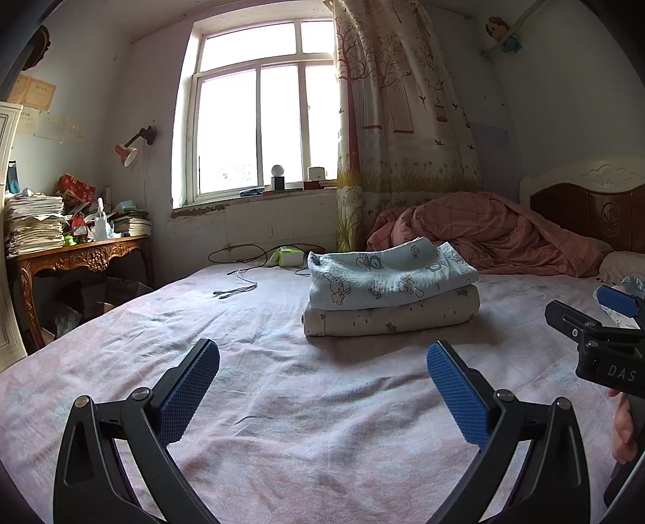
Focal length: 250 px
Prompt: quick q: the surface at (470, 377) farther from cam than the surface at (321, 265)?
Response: No.

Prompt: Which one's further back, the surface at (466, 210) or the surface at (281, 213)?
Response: surface at (281, 213)

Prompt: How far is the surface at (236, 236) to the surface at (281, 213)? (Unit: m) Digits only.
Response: 0.26

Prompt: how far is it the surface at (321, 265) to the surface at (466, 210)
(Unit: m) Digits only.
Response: 0.78

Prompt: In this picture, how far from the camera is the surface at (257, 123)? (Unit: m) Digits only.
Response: 1.27

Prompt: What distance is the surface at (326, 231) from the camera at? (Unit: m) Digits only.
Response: 1.22

